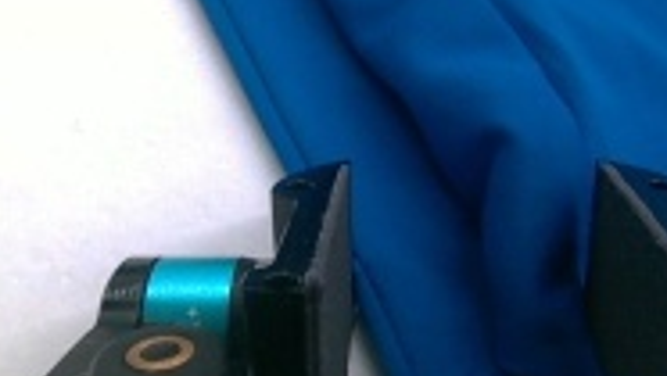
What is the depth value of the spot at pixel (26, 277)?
Depth: 11.0 cm.
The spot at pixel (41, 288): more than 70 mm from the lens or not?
Yes
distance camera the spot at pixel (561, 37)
Close to 11.8 cm.
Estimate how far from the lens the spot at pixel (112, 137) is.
It's about 12.4 cm away.
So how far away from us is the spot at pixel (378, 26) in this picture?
It's about 11.7 cm away.
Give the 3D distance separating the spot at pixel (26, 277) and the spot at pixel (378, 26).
It comes to 6.1 cm.
